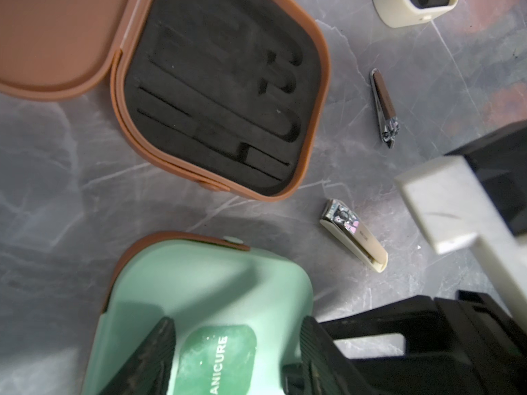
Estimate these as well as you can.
Prompt: What planar move lines the claw up with the lid at pixel <32, 45>, no forward motion in centimetres? Answer in a sentence.
Response: To line the gripper up with the lid at pixel <32, 45>, it should move 6.8 centimeters left and 9.7 centimeters up.

Prompt: Using the camera on my hand, how far up or down is the cream-handled clipper at pixel <339, 219> from where I point in centimetres? Answer in a sentence.
Response: Looking through the wrist camera, the vertical separation between the gripper's forward line and the cream-handled clipper at pixel <339, 219> is 0.9 centimeters up.

Prompt: In which direction and by how much should the end effector translate sideways to align with the cream-handled clipper at pixel <339, 219> in centimetres? Answer in a sentence.
Response: The side-to-side move that centers the gripper on the cream-handled clipper at pixel <339, 219> is 6.4 centimeters right.

Prompt: distance camera the cream-handled clipper at pixel <339, 219>
Give it in centimetres. Answer in a sentence.
Response: In this image, the depth of the cream-handled clipper at pixel <339, 219> is roughly 14.9 centimeters.

